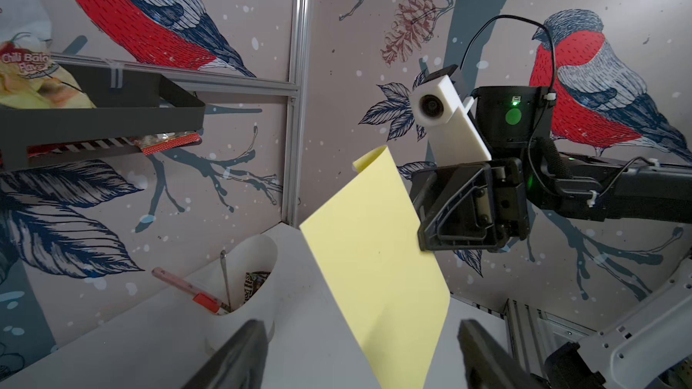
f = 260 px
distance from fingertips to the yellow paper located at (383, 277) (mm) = 47
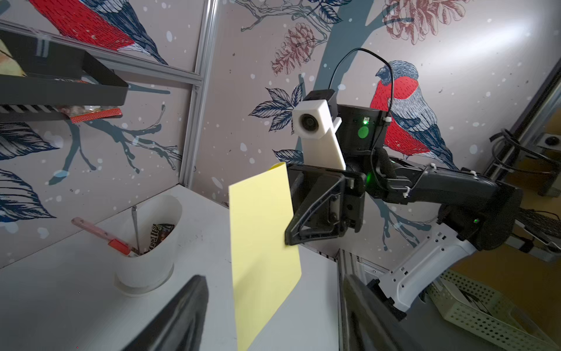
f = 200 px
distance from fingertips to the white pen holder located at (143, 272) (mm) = 431
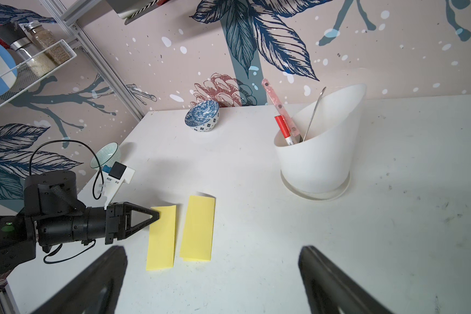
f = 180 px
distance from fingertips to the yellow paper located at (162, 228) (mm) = 348
